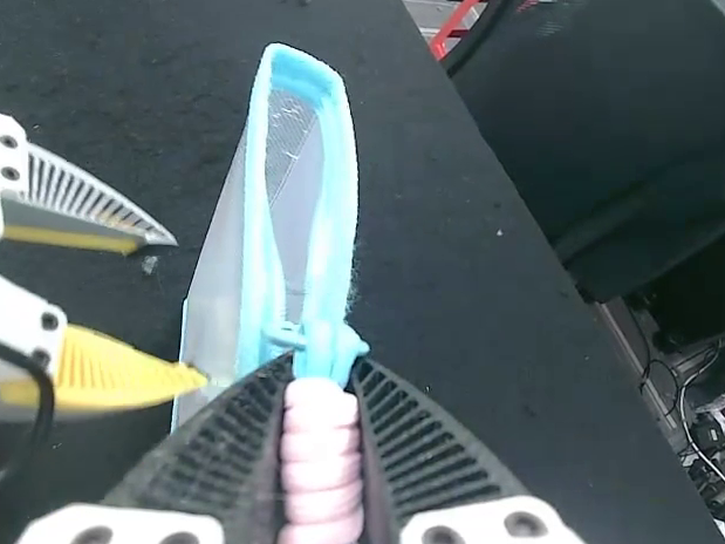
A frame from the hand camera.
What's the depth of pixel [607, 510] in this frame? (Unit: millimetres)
~402 millimetres
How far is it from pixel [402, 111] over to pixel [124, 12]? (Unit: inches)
~9.6 inches
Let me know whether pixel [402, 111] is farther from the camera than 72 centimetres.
no
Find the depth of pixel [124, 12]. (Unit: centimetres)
~41.5 centimetres
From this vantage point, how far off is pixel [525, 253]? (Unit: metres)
~0.483 metres
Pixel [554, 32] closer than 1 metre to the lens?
yes
